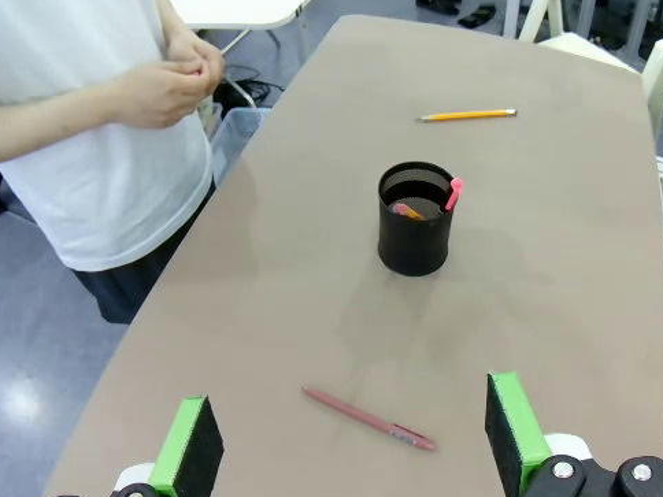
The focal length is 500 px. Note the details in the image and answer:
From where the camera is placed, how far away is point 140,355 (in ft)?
1.708

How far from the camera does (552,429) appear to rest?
0.433 meters

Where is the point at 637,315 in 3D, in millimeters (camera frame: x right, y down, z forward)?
(353, 76, 494)

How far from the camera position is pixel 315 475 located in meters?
0.431

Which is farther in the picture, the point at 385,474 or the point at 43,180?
the point at 43,180

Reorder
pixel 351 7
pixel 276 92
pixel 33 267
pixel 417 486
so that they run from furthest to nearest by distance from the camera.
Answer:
pixel 351 7 → pixel 276 92 → pixel 33 267 → pixel 417 486

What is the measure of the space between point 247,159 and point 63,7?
13.04 inches

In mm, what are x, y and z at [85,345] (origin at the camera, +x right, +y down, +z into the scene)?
(-887, 346, 1616)

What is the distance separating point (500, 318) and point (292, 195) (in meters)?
0.306

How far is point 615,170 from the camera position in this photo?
24.84 inches

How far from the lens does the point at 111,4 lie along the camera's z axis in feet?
1.761

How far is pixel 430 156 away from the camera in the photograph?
669 millimetres

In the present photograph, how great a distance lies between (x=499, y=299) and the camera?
1.729 feet

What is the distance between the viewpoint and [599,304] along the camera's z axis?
0.509 metres

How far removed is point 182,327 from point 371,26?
68.0cm

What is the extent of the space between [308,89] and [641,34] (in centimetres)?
220.3

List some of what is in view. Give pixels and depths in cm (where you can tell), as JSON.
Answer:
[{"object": "pink-ended pen", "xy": [456, 192], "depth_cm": 47.3}, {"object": "reddish-brown pen", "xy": [369, 418], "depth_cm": 45.7}, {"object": "black mesh pen holder", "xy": [417, 223]}]

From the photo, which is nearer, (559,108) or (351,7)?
(559,108)
